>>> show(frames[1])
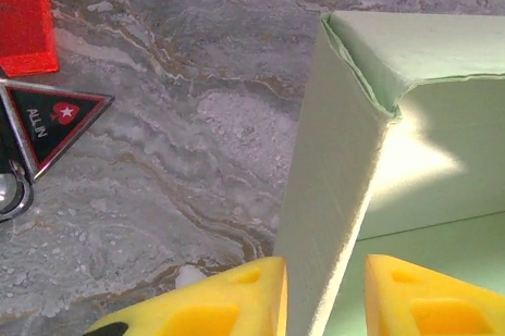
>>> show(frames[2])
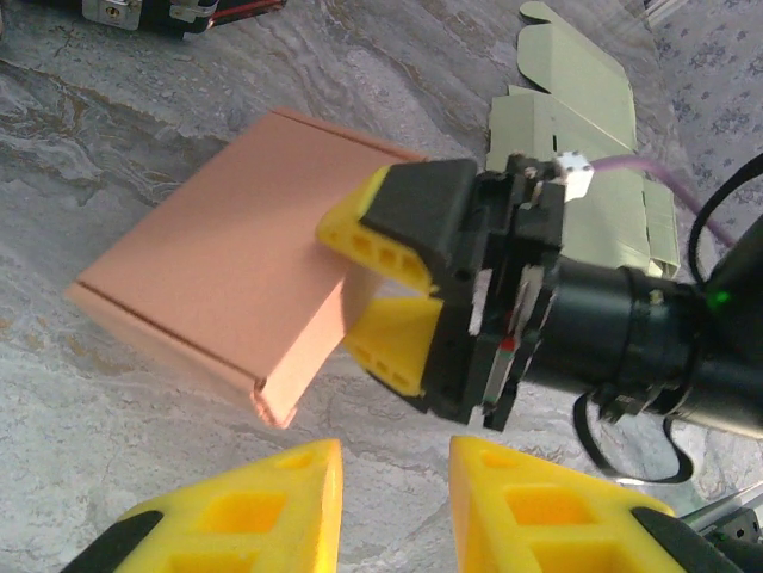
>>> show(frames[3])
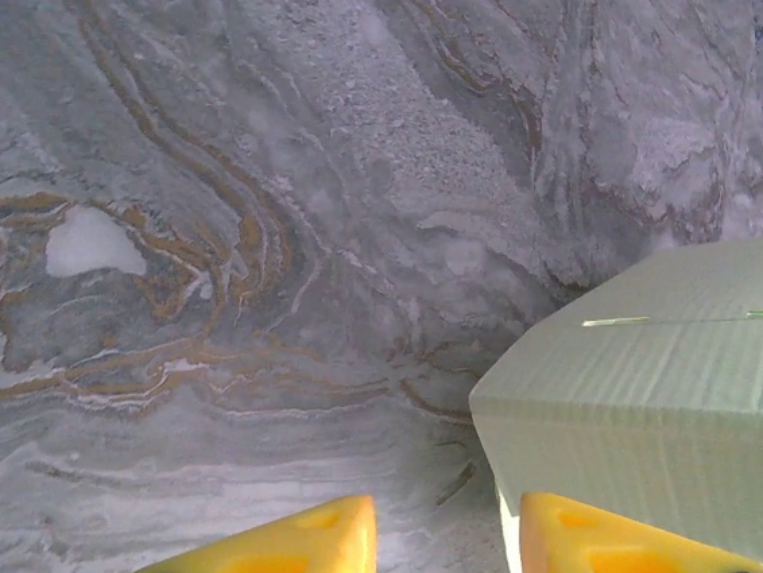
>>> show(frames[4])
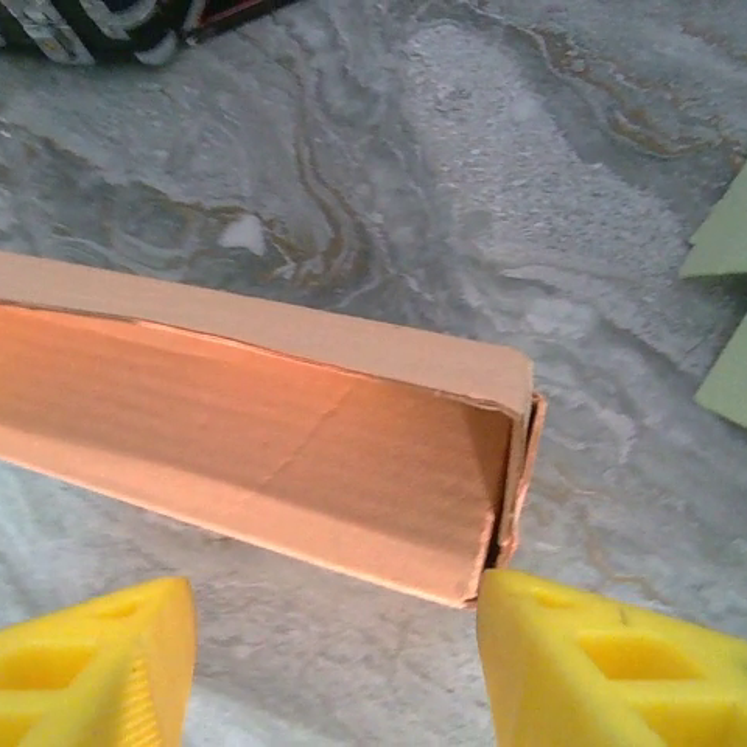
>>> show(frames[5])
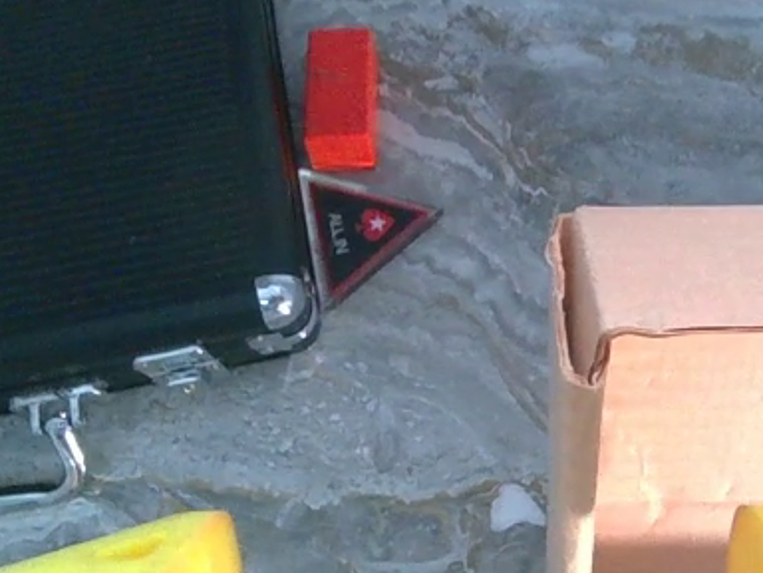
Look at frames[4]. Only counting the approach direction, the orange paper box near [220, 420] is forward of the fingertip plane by four centimetres.
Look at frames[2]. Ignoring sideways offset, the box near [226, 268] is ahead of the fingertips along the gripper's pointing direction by twelve centimetres.
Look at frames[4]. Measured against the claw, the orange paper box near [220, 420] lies left.
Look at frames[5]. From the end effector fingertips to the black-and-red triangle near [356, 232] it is twenty-seven centimetres.
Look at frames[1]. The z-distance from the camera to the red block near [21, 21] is twenty-six centimetres.
